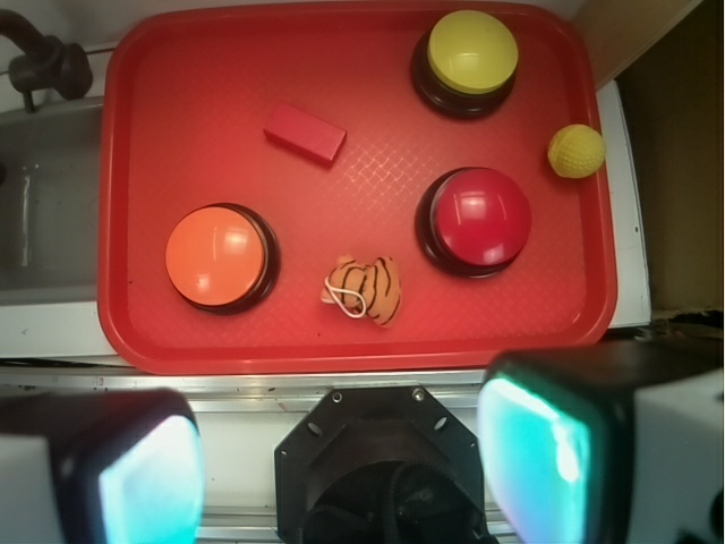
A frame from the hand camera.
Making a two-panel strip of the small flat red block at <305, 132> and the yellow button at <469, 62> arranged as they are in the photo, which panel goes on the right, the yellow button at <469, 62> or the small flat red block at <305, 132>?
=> the yellow button
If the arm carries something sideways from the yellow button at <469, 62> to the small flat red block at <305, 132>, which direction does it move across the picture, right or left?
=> left
